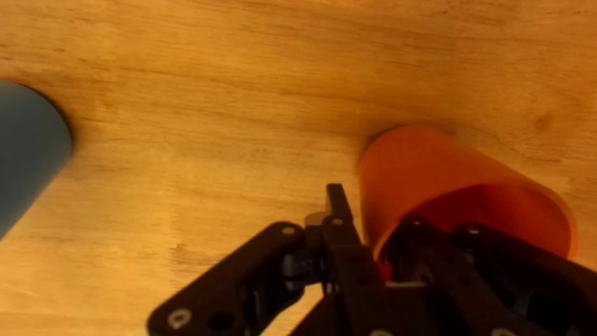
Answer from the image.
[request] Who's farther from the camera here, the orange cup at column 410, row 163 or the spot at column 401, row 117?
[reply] spot at column 401, row 117
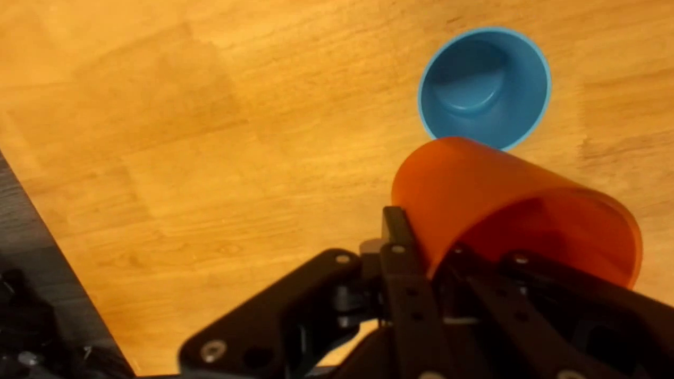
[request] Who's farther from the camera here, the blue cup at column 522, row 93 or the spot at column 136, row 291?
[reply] spot at column 136, row 291
